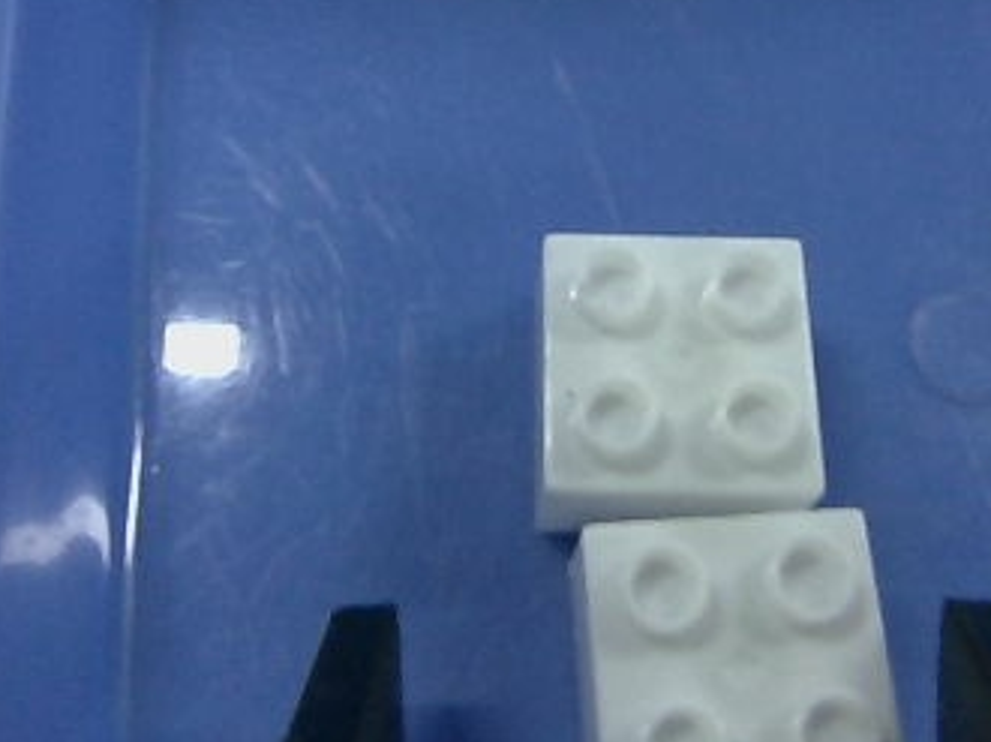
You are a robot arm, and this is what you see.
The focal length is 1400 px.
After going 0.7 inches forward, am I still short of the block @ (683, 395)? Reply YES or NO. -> NO
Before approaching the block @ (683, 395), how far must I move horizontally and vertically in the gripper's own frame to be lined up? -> right 0.1 inches / up 1.2 inches
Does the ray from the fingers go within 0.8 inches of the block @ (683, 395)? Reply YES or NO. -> NO
